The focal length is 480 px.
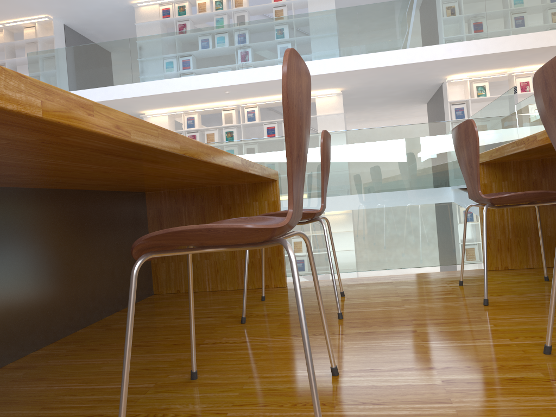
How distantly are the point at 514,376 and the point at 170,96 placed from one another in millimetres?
7437

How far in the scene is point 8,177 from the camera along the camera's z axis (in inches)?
50.3

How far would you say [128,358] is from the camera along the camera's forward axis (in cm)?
85

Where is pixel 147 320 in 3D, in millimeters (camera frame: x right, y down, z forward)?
(-537, 459, 1982)

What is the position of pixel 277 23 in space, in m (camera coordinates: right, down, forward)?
(-0.01, -2.85, 7.41)

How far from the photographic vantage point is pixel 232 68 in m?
7.53

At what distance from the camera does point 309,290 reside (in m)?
2.36

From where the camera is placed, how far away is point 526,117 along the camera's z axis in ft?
8.28

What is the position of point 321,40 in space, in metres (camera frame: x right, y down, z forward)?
(0.66, -2.55, 7.31)

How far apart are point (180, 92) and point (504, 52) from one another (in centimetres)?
485

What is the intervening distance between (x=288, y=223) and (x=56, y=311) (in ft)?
4.14

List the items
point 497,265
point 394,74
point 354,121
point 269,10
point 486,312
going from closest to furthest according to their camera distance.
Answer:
point 486,312
point 497,265
point 394,74
point 269,10
point 354,121

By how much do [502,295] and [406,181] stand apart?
2.79ft

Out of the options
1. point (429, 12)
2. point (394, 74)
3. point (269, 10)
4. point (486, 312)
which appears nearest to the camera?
point (486, 312)

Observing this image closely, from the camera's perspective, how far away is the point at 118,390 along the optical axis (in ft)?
3.92

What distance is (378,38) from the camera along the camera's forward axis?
7.18 meters

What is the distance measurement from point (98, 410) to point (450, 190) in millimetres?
2056

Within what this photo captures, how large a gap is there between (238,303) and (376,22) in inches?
243

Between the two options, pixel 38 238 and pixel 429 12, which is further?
pixel 429 12

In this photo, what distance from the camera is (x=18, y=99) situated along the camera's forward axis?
0.56m

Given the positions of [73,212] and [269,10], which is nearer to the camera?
[73,212]

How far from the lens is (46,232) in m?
1.74

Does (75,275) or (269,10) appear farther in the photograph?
(269,10)
